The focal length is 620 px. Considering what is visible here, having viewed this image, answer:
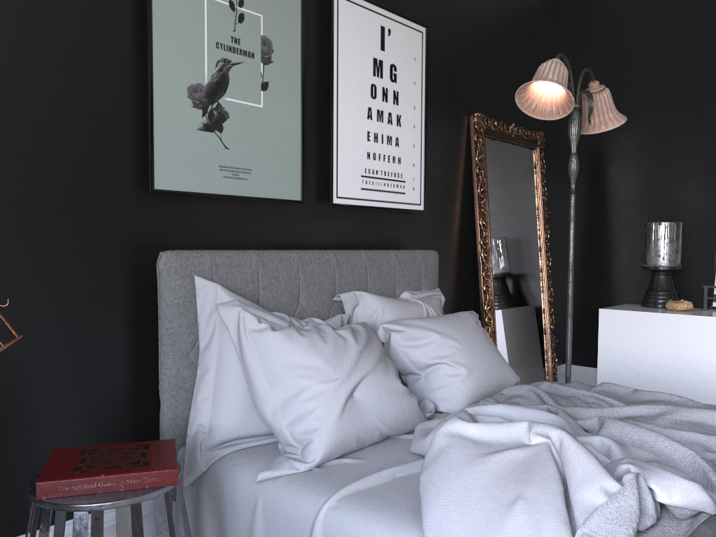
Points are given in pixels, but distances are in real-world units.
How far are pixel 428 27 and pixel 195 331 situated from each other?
239 cm

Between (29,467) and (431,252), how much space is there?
225 centimetres

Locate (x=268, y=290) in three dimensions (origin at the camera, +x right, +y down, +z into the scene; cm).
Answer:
(-38, 4, 265)

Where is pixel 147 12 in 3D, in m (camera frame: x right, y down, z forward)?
(-0.79, -1.00, 2.32)

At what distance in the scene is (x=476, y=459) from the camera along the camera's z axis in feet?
5.59

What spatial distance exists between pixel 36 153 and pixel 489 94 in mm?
3023

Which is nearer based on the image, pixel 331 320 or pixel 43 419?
pixel 43 419

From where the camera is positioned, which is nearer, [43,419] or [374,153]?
[43,419]

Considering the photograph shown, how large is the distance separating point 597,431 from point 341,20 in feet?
7.33

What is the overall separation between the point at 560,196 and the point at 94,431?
4063 mm

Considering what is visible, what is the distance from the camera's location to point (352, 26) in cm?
313

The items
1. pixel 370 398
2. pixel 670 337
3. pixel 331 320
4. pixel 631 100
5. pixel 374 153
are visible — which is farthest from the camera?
pixel 631 100

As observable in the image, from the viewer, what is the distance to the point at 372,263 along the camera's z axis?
3.16m

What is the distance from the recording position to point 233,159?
8.65 feet

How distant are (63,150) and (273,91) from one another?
0.98 m

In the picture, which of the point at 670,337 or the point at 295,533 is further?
the point at 670,337

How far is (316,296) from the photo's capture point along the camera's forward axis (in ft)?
9.36

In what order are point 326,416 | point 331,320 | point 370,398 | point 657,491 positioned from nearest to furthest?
point 657,491 < point 326,416 < point 370,398 < point 331,320

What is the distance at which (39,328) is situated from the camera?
2.13m

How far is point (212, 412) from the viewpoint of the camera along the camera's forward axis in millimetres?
2258

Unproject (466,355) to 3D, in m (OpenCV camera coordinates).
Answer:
(0.48, 0.33, 2.74)

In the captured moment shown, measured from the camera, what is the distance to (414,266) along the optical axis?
11.2 feet

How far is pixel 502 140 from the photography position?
14.1 feet
